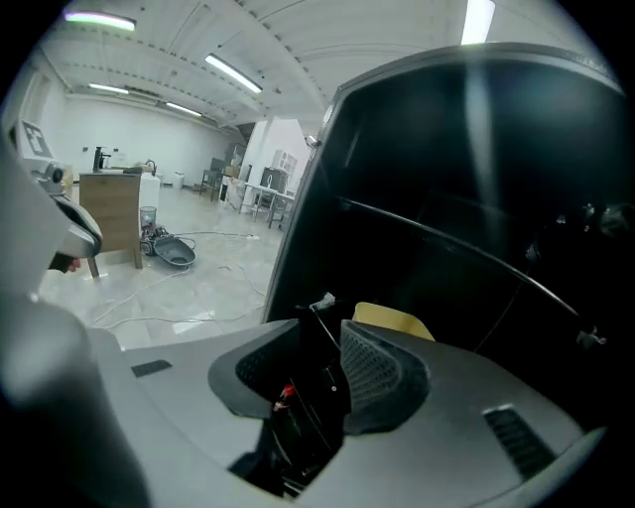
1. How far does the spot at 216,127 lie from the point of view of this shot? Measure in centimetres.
Looking through the camera, the spot at 216,127 is about 374.2 cm away.
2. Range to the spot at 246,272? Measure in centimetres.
From where the picture was taken, the spot at 246,272 is about 142.4 cm away.
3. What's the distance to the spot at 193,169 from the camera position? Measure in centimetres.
The camera sees the spot at 193,169 at a depth of 393.0 cm.
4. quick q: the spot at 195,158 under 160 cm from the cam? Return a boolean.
false
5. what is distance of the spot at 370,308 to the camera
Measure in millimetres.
From the lens, the spot at 370,308 is about 275 mm away.
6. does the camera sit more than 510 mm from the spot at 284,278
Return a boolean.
false
